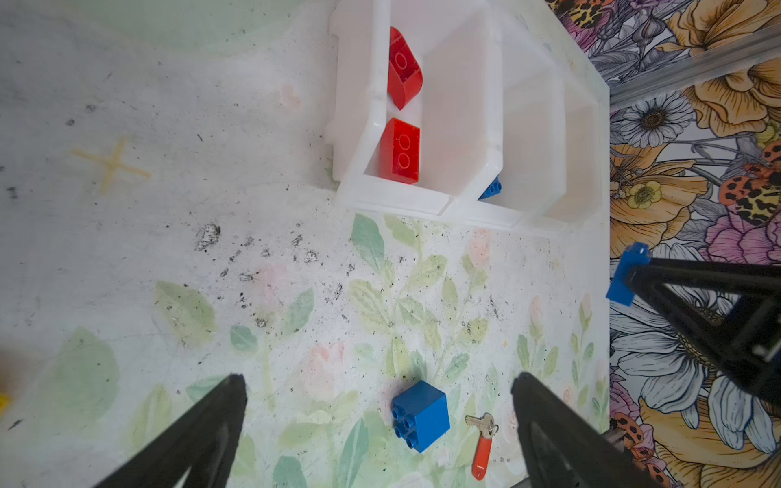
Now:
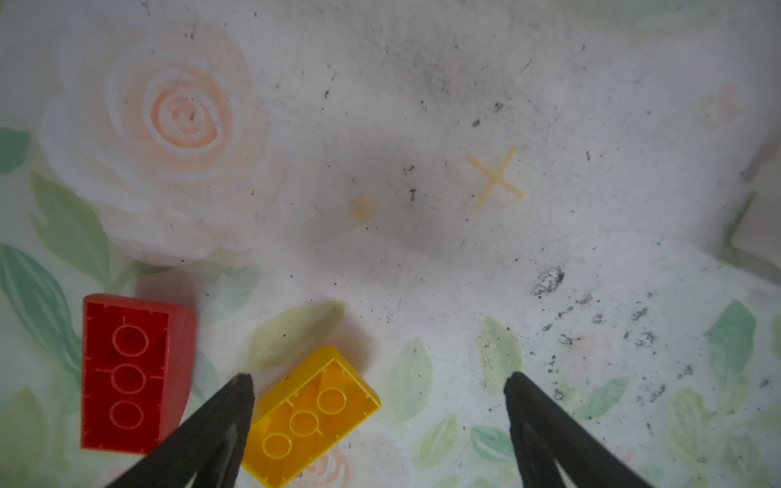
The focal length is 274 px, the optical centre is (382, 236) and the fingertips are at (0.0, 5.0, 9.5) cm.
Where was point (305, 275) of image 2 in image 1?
out of view
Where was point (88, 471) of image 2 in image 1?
out of view
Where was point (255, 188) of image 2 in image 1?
out of view
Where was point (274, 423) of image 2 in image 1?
out of view
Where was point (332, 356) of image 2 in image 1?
out of view
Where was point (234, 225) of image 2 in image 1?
out of view
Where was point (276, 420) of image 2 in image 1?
out of view
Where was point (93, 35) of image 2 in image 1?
out of view
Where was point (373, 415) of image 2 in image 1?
[48, 433]
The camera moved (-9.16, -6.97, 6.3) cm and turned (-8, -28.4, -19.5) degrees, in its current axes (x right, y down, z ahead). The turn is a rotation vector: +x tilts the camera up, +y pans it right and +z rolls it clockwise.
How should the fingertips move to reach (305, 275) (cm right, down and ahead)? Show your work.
Match in image 1: out of view, so can't triangulate
Depth: about 13.0 cm
Right of the camera: about -3.6 cm
Down from the camera: about 1.7 cm
From the fingertips = (right, down, depth) - fingertips = (-3.6, 1.7, 13.0) - (0.0, 5.0, 9.5) = (-3.6, -3.3, 3.5) cm
Between the fingers? no
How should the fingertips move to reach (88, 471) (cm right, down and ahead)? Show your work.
Match in image 1: out of view, so can't triangulate
Depth: about 14.0 cm
Right of the camera: about -15.0 cm
Down from the camera: about 11.3 cm
From the fingertips = (right, down, depth) - fingertips = (-15.0, 11.3, 14.0) - (0.0, 5.0, 9.5) = (-15.0, 6.3, 4.5) cm
Between the fingers? no
